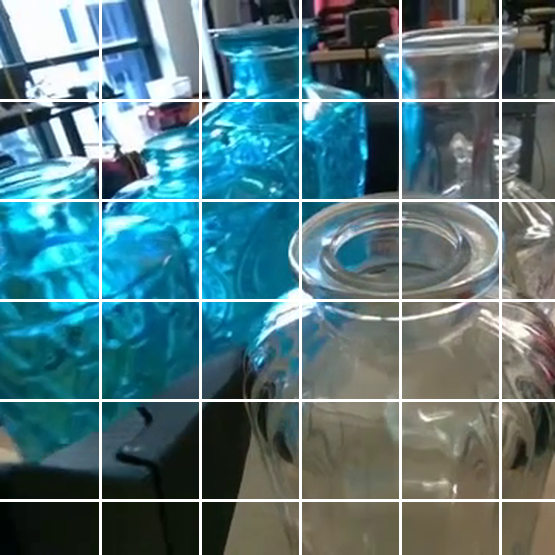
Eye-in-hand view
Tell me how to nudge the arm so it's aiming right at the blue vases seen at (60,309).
0.082 m left, 0.005 m up.

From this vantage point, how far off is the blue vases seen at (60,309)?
Roughly 0.123 m.

